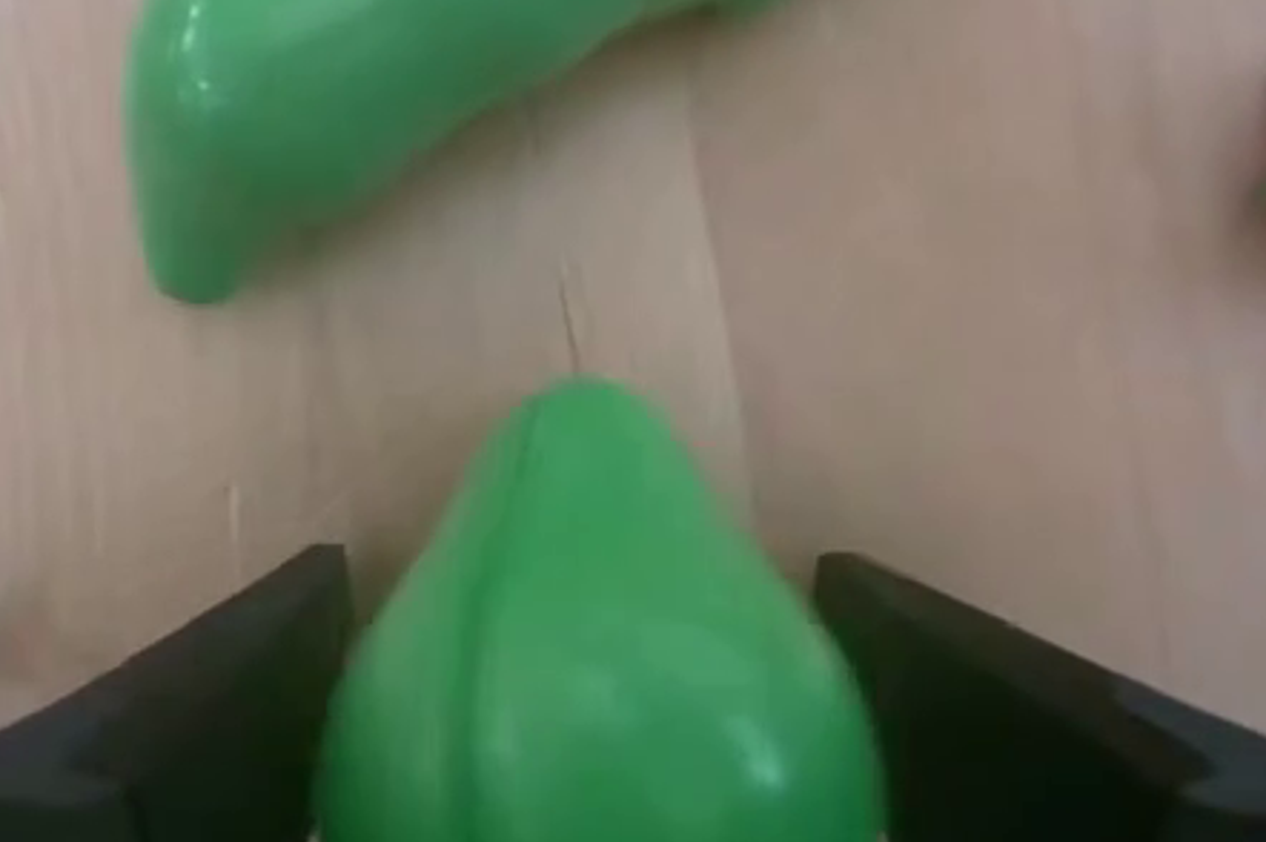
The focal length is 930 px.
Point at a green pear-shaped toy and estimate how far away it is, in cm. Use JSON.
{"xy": [602, 768], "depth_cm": 7.0}
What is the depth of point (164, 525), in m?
0.110
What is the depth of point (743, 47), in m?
0.109
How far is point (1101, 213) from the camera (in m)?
0.111
